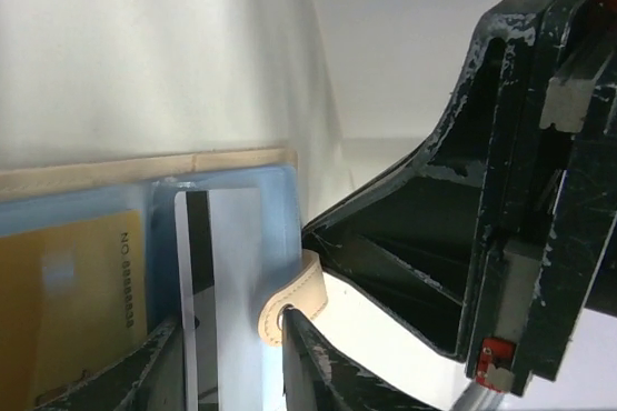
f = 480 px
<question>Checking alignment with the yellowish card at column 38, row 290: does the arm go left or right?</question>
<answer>left</answer>
